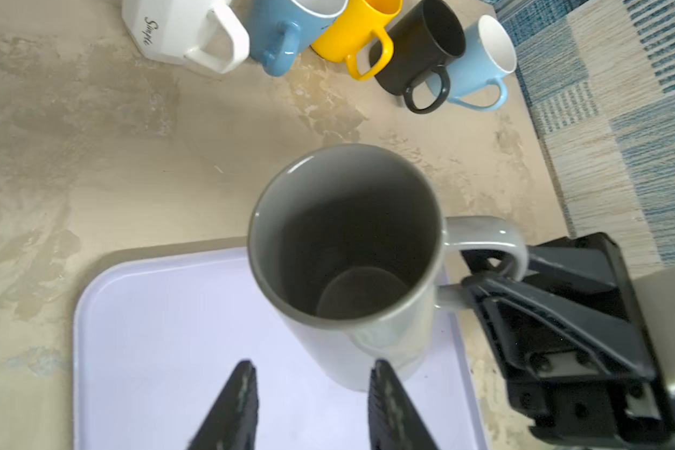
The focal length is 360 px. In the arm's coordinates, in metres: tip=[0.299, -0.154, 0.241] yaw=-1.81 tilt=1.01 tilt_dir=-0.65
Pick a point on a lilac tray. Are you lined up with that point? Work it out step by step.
Lilac tray: at (174, 317)
Going straight down, the gripper lands at: (161, 361)
Gap right in the image ≈ 0.004 m
Gap up in the image ≈ 0.029 m
Image right, in the arm's axes = (cos(yaw), sin(yaw)) = (cos(-1.81), sin(-1.81)) = (-0.237, -0.972)
Image up, in the arm's axes = (-sin(yaw), cos(yaw)) = (0.972, -0.237)
Move = gap right × image right + gap up × image up = 0.004 × (-0.237, -0.972) + 0.029 × (0.972, -0.237) = (0.027, -0.011) m
New position = tip + move = (0.299, -0.154) + (0.027, -0.011) = (0.326, -0.165) m
Distance to move = √(0.027² + (-0.011)²) = 0.029 m
Lined up (within 0.02 m)? 0.029 ≥ 0.02, so no
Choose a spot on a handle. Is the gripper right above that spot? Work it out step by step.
Handle: at (221, 66)
Going straight down, the gripper lands at: (161, 361)
Gap right in the image ≈ -0.002 m
Gap up in the image ≈ 0.200 m
Image right, in the arm's axes = (cos(yaw), sin(yaw)) = (cos(-1.81), sin(-1.81)) = (-0.237, -0.972)
Image up, in the arm's axes = (-sin(yaw), cos(yaw)) = (0.972, -0.237)
Move = gap right × image right + gap up × image up = -0.002 × (-0.237, -0.972) + 0.200 × (0.972, -0.237) = (0.195, -0.045) m
New position = tip + move = (0.299, -0.154) + (0.195, -0.045) = (0.494, -0.199) m
Distance to move = √(0.195² + (-0.045)²) = 0.200 m
Lined up (within 0.02 m)? 0.200 ≥ 0.02, so no
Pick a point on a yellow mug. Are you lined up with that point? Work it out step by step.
Yellow mug: at (339, 39)
Going straight down, the gripper lands at: (161, 361)
Gap right in the image ≈ 0.125 m
Gap up in the image ≈ 0.300 m
Image right, in the arm's axes = (cos(yaw), sin(yaw)) = (cos(-1.81), sin(-1.81)) = (-0.237, -0.972)
Image up, in the arm's axes = (-sin(yaw), cos(yaw)) = (0.972, -0.237)
Move = gap right × image right + gap up × image up = 0.125 × (-0.237, -0.972) + 0.300 × (0.972, -0.237) = (0.262, -0.193) m
New position = tip + move = (0.299, -0.154) + (0.262, -0.193) = (0.561, -0.347) m
Distance to move = √(0.262² + (-0.193)²) = 0.325 m
Lined up (within 0.02 m)? 0.325 ≥ 0.02, so no
